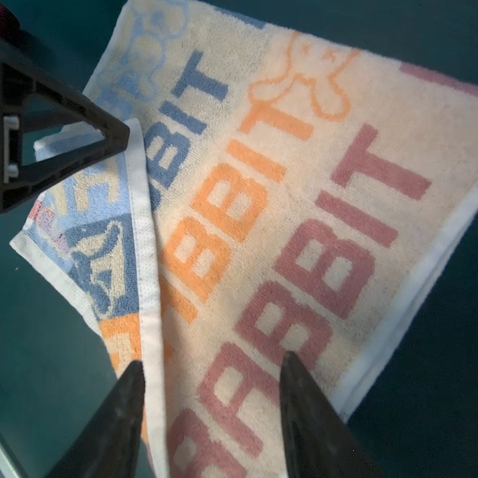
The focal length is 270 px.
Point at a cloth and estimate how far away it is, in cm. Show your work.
Position in the image: (327, 160)
Opposite edges: (149, 449), (341, 45)
Apparent size = sqrt((341 - 149)**2 + (449 - 45)**2) = 447 px
Real size ~ 24.5 cm
Depth = focal length * real size / apparent size = 270 * 24.5 / 447 = 14.8 cm
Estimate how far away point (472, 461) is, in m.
0.114
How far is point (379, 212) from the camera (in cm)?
14.2
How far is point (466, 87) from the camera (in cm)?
13.6
